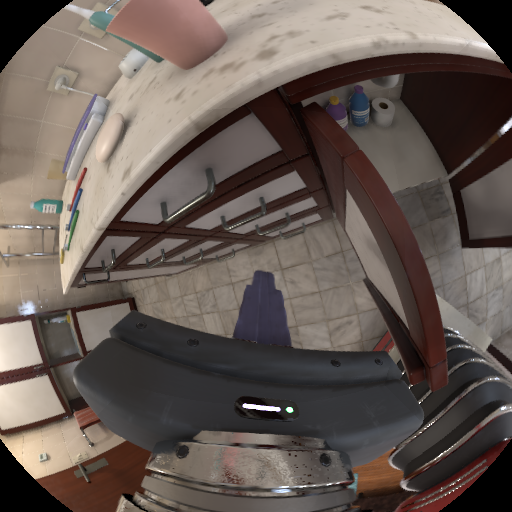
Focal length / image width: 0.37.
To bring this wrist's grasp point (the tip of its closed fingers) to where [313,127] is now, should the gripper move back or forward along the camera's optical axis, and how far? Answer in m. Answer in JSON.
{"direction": "back", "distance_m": 0.062}

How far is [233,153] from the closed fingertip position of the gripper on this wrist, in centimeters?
15.3

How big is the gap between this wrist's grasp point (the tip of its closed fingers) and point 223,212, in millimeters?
226

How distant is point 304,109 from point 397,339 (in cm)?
28.6

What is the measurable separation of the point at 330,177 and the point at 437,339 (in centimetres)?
24.9

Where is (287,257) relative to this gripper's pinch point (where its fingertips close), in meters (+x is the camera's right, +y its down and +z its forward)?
(0.144, -0.020, 0.696)

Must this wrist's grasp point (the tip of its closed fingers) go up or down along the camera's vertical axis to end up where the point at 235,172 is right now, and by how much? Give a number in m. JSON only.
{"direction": "up", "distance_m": 0.144}

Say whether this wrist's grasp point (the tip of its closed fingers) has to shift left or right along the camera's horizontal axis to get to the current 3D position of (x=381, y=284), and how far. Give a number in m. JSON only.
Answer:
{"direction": "right", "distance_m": 0.237}

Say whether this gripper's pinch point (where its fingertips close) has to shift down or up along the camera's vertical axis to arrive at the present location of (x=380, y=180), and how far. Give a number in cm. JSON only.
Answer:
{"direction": "up", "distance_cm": 8.6}

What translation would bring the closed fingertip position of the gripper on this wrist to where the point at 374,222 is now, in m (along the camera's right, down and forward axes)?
(0.099, -0.058, -0.061)

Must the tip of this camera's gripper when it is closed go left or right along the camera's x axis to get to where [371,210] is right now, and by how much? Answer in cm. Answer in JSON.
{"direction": "right", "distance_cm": 8.9}

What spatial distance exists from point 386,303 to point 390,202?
0.283 meters

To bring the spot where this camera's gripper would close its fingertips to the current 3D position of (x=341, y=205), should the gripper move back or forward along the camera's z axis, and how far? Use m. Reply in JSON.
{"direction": "forward", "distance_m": 0.119}

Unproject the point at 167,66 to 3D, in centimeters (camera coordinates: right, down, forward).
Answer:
(-11.0, -23.5, 13.1)

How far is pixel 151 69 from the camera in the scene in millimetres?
153

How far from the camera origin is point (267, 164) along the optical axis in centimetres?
23.9

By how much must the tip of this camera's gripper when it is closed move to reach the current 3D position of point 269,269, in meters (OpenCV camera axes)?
(0.060, 0.040, 0.739)

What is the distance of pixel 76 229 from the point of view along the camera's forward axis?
0.273 meters

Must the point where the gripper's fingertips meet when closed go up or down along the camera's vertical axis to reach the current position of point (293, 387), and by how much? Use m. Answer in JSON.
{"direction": "down", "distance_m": 0.016}

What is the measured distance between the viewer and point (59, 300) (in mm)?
1042
